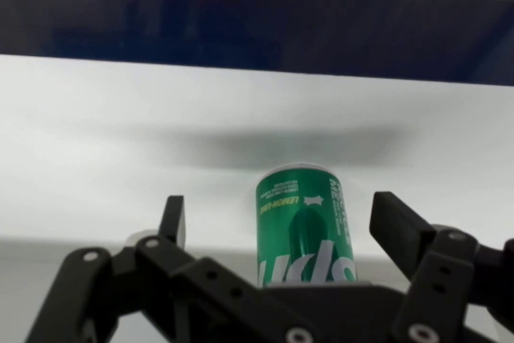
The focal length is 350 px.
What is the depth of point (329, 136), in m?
0.201
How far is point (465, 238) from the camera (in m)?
0.112
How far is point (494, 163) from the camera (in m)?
0.215
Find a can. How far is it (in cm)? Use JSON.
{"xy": [280, 228], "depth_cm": 21.3}
